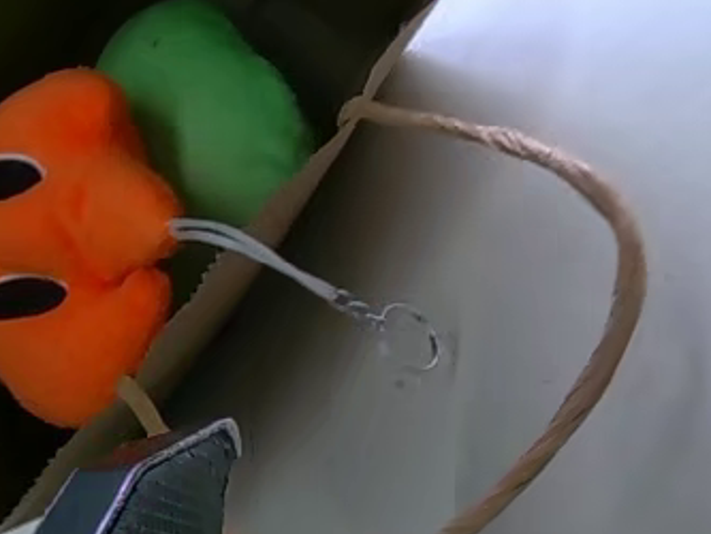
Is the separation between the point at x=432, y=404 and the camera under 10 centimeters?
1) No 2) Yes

1) No

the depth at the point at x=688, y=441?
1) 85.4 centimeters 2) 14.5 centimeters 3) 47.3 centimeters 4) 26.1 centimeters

2) 14.5 centimeters

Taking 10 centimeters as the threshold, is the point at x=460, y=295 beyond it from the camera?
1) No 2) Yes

2) Yes

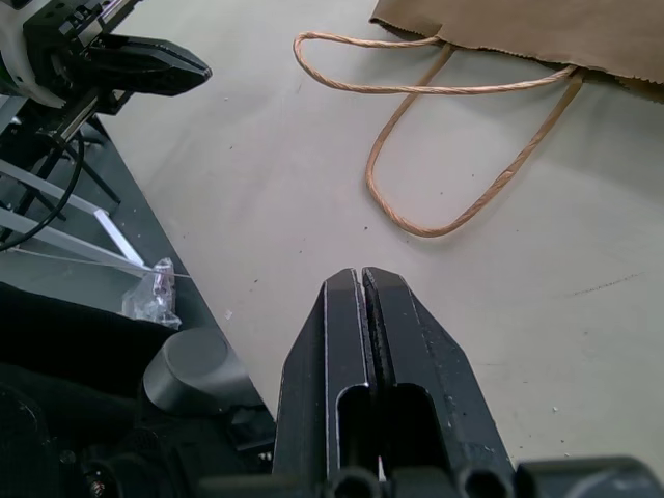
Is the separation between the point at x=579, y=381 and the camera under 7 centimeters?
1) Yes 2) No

2) No

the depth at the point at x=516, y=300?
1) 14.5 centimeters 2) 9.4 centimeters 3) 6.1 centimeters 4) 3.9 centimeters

1) 14.5 centimeters

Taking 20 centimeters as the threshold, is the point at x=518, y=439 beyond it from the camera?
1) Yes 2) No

2) No

